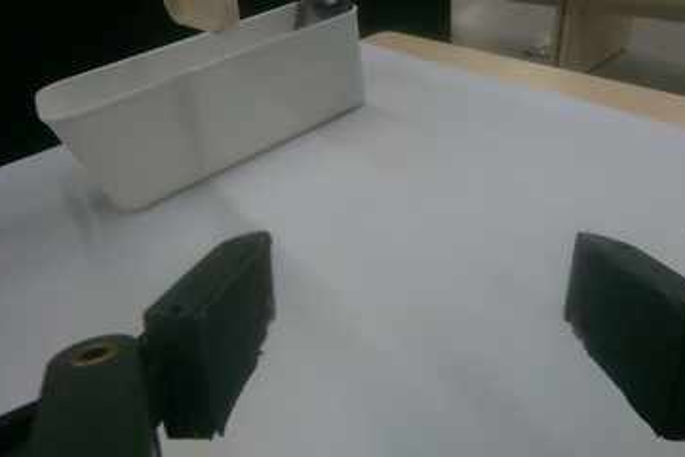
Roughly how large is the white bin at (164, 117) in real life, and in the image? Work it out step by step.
Real size: about 25.6 cm
Opposite edges: (73, 153), (358, 57)
Size in the image = sqrt((358 - 73)^2 + (153 - 57)^2) = 301 px
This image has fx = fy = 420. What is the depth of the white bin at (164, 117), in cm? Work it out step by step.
Distance from the camera = focal length * real size / size in the image = 420 * 25.6 / 301 = 35.7 cm
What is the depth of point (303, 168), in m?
0.367
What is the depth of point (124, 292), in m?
0.284
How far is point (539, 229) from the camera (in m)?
0.274
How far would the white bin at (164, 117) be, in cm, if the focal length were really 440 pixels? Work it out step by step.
Distance from the camera = focal length * real size / size in the image = 440 * 25.6 / 301 = 37.4 cm
